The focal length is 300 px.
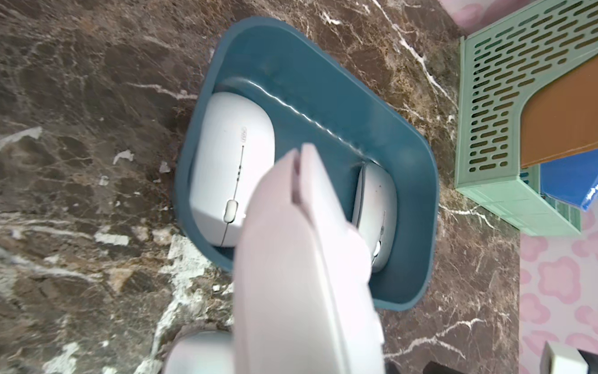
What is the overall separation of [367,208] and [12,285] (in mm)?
258

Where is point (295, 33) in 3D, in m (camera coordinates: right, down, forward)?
(-0.002, -0.102, 0.223)

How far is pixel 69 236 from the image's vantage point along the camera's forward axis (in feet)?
0.631

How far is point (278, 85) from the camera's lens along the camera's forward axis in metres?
0.268

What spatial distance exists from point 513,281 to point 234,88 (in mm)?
606

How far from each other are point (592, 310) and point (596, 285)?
0.048 meters

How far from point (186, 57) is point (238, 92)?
0.044 metres

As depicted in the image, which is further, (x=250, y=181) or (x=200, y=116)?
(x=250, y=181)

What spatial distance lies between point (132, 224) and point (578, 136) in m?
0.458

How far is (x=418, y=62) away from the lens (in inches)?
17.09

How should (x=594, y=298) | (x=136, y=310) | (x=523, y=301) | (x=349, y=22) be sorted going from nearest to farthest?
(x=136, y=310) → (x=349, y=22) → (x=594, y=298) → (x=523, y=301)

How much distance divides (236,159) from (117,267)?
0.100 metres

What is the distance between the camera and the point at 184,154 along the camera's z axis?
0.562 ft

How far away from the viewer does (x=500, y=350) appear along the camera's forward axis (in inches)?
18.96

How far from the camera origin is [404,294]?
280 mm

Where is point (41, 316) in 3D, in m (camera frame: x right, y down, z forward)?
(-0.144, 0.069, 0.180)

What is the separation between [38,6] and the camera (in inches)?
7.98

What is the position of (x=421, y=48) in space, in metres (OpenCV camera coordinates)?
(0.184, -0.192, 0.445)

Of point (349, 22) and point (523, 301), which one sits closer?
point (349, 22)

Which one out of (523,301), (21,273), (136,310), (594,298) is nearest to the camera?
(21,273)

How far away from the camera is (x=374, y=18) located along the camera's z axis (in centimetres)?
38.8

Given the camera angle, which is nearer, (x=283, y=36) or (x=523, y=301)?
(x=283, y=36)

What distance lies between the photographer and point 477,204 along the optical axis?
0.489 meters
